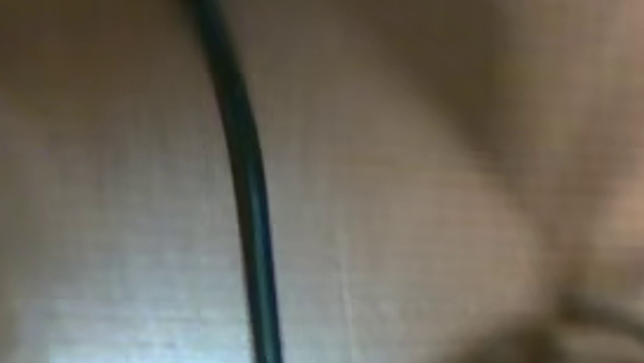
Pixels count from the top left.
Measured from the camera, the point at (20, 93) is 11.3cm away.
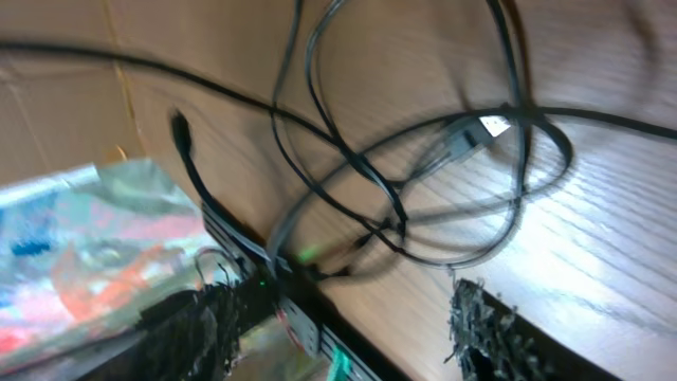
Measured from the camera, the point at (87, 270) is 86.6cm away.
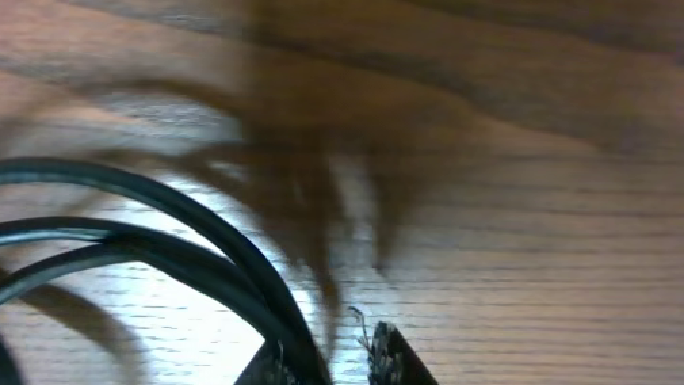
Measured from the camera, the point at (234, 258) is 9.7cm away.
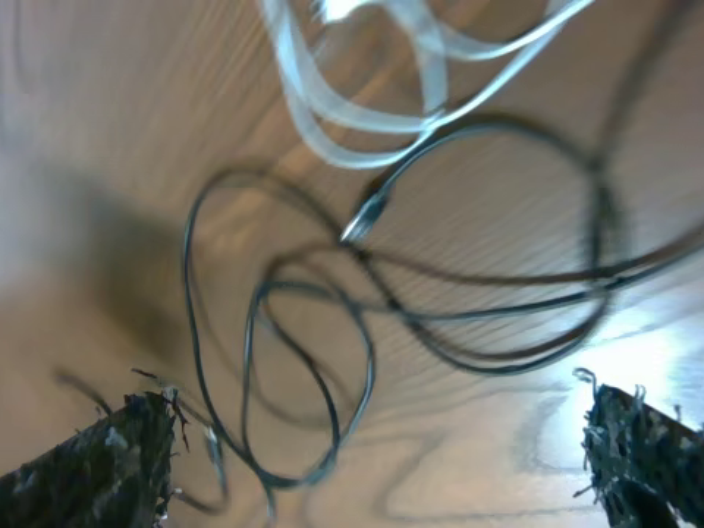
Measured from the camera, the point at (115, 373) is 51.6cm away.
